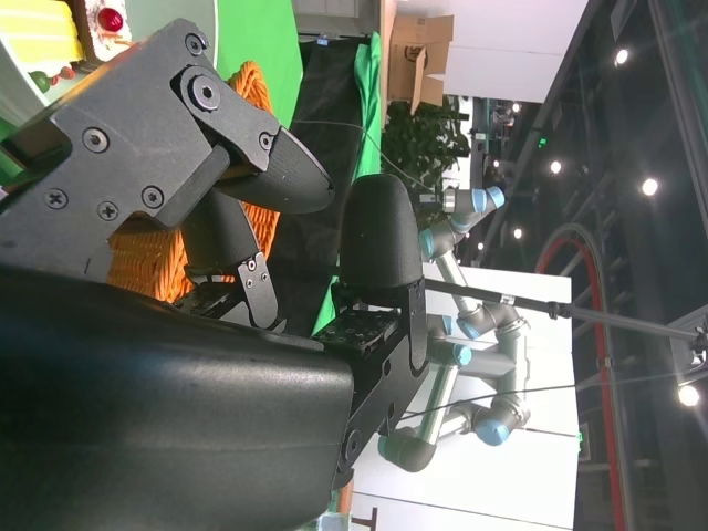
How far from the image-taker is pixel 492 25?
2207 millimetres

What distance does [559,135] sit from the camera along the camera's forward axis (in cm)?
520.6

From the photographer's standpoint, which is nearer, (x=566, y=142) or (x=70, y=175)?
(x=70, y=175)

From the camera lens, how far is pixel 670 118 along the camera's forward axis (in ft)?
10.143

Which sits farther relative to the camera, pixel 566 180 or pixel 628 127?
pixel 566 180

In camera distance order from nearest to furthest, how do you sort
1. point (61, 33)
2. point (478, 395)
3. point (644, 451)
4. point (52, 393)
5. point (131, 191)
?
point (52, 393) → point (131, 191) → point (61, 33) → point (478, 395) → point (644, 451)

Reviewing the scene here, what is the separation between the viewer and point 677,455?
2906 mm

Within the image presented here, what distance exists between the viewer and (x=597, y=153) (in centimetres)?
421.5

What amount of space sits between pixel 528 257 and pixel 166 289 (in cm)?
568.2

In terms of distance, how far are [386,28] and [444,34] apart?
1.081ft

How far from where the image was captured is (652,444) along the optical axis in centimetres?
333.8

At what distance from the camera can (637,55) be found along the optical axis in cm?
350.6

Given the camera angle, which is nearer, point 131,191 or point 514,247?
point 131,191

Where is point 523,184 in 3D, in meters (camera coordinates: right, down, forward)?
(2.182, -1.063, 5.676)

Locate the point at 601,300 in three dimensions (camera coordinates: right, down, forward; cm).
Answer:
(230.6, 34.3, 406.3)

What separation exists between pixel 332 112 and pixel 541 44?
1.710 meters

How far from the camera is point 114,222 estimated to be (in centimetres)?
8.9

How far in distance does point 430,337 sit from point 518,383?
0.416m

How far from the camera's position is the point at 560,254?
5339mm

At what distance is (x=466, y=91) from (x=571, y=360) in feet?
5.475

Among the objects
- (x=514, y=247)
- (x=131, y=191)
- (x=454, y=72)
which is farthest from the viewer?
(x=514, y=247)

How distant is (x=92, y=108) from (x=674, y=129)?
3899 mm

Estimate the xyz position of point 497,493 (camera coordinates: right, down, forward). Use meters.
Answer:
(0.561, 0.933, 1.729)
